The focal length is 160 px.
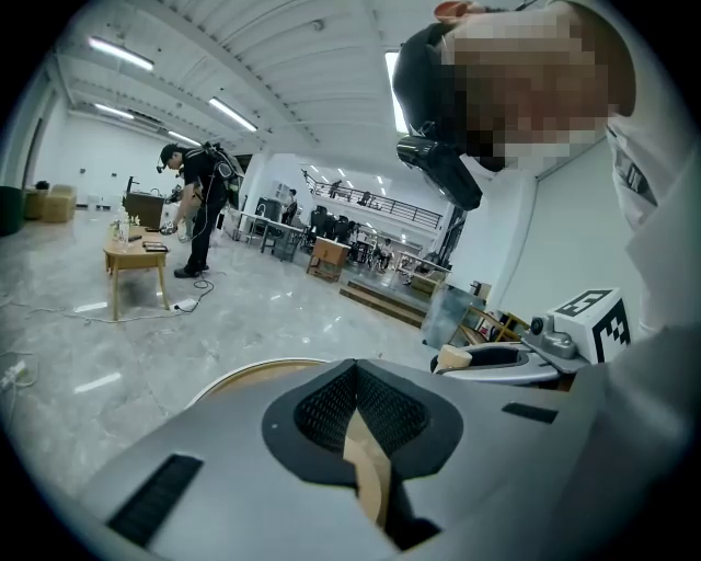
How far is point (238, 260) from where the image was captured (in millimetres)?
2449

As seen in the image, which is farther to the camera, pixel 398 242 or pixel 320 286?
pixel 398 242

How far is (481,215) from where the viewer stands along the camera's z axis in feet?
8.448

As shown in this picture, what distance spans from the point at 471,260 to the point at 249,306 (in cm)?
328.7

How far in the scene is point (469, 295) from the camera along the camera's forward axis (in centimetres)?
164.8

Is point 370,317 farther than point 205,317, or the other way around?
point 370,317

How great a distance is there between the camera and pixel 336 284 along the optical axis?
123.25 inches

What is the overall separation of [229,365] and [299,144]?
4.279 metres

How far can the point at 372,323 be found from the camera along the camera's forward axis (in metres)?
1.990

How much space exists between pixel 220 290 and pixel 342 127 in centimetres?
323.1

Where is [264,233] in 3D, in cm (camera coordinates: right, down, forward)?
(-202.9, -105.8, 353.6)

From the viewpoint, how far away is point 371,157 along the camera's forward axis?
9.294 feet

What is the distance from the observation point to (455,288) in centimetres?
170.8

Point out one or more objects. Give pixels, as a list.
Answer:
- small table (137, 258)

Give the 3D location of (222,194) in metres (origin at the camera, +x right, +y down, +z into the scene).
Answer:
(-1.301, -0.859, 1.320)

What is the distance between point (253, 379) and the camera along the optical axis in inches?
13.97

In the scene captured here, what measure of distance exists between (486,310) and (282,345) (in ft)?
7.033

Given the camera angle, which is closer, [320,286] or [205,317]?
[205,317]
